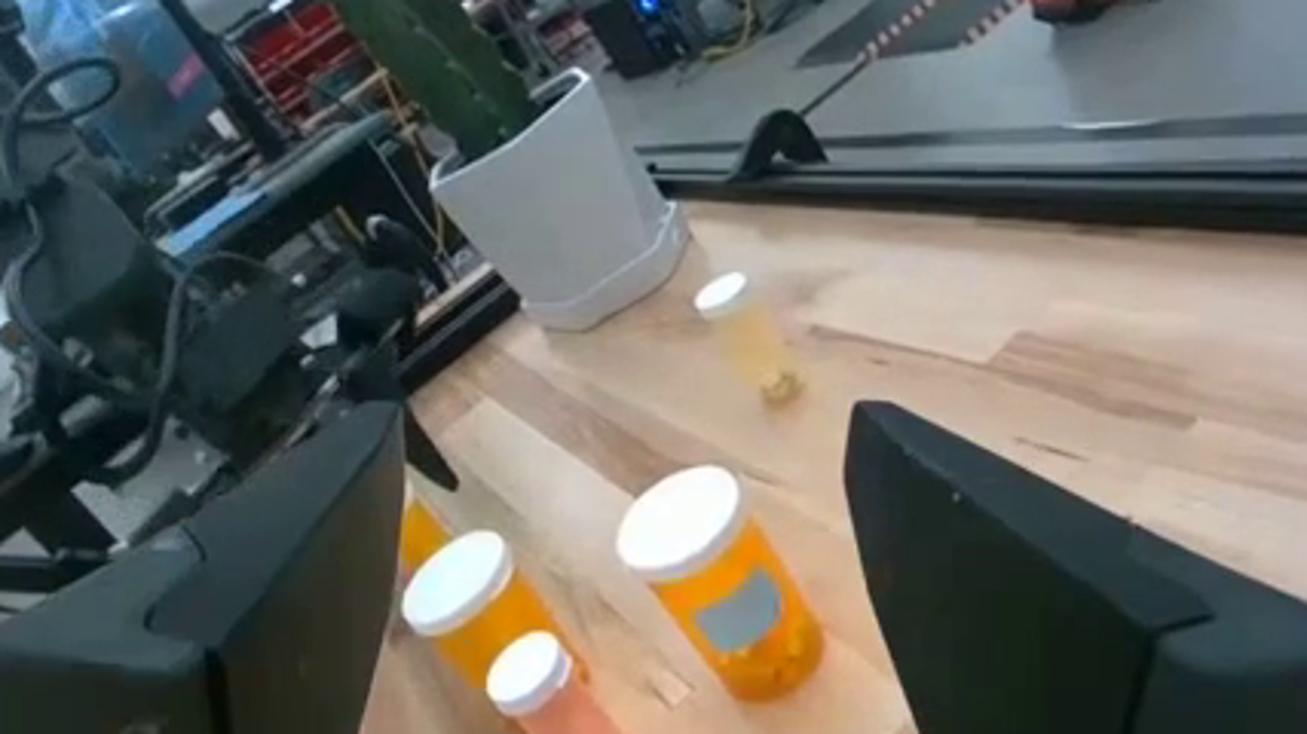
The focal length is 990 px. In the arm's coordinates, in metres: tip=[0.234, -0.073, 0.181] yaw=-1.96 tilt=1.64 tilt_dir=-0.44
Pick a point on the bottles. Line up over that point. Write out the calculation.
Bottles: at (711, 582)
Going straight down, the gripper lands: below the image
Offset right in the image: about -0.033 m
Offset up in the image: about 0.169 m
Image right, in the arm's axes = (cos(yaw), sin(yaw)) = (cos(-1.96), sin(-1.96)) = (-0.379, -0.925)
Image up, in the arm's axes = (-sin(yaw), cos(yaw)) = (0.925, -0.379)
Move = offset right * image right + offset up * image up = -0.033 * (-0.379, -0.925) + 0.169 * (0.925, -0.379) = (0.169, -0.034) m
Target = tip + move = (0.234, -0.073) + (0.169, -0.034) = (0.403, -0.107) m
Length of the move = sqrt(0.169^2 + (-0.034)^2) = 0.172 m
Already lined up (within 0.02 m)? 0.172 >= 0.02, so no
